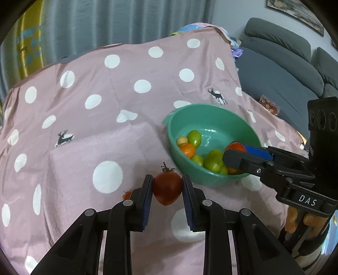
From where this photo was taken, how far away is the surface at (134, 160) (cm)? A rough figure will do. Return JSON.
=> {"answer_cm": 26}
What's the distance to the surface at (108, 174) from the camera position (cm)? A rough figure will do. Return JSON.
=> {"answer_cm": 24}
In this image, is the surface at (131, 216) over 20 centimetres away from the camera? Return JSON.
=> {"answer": false}
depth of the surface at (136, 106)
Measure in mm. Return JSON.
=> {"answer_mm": 403}
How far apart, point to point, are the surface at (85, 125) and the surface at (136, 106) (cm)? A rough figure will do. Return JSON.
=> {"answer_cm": 17}
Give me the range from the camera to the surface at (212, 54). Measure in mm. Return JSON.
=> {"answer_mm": 479}
